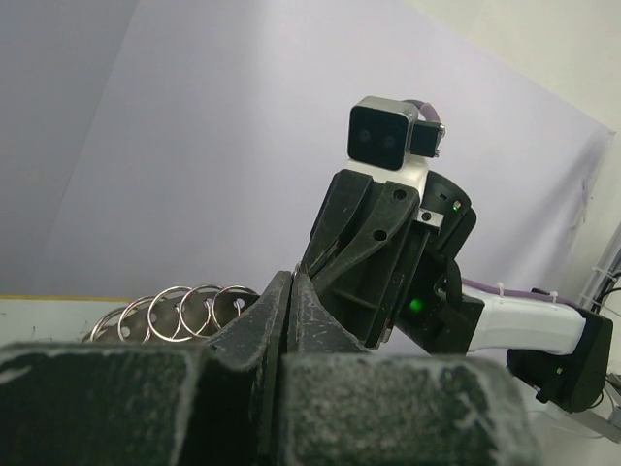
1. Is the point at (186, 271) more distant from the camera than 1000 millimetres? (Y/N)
N
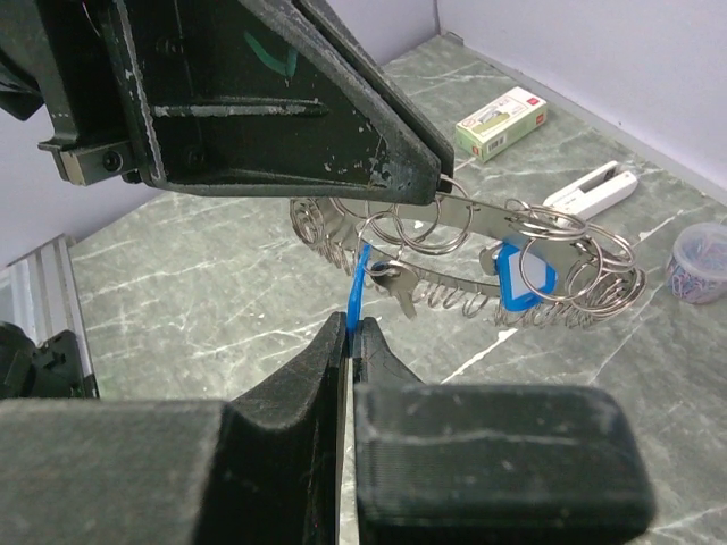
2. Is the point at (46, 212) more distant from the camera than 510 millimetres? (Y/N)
Y
